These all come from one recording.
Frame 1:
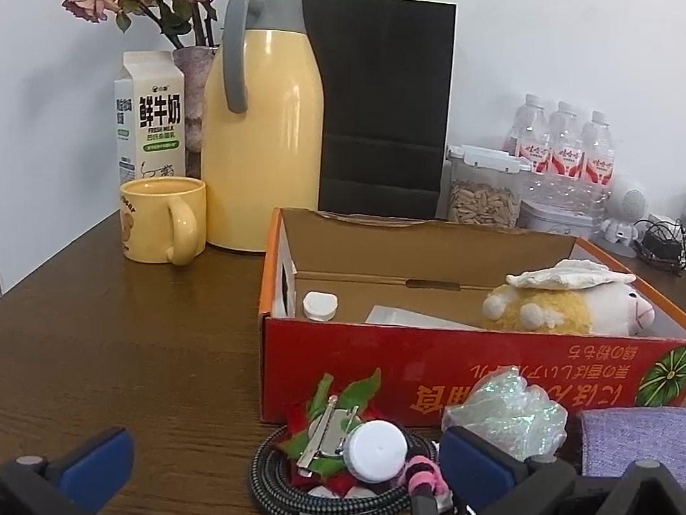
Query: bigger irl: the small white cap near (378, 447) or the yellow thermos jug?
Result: the yellow thermos jug
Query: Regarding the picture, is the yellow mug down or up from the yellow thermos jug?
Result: down
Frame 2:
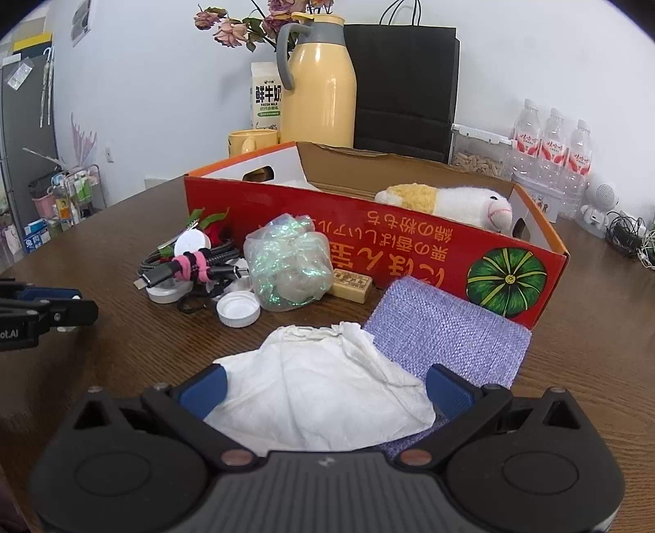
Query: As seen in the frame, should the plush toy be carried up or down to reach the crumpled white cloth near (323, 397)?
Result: down
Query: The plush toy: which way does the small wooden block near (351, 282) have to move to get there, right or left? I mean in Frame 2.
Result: right
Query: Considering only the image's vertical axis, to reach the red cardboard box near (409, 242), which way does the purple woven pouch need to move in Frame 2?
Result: up
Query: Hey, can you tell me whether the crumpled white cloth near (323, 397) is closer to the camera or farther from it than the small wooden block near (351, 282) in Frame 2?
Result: closer
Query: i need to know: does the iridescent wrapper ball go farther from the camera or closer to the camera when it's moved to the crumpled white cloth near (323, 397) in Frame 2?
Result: closer
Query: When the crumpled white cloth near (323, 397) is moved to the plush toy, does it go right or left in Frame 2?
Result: right
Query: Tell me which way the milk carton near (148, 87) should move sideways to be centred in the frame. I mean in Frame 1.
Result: right
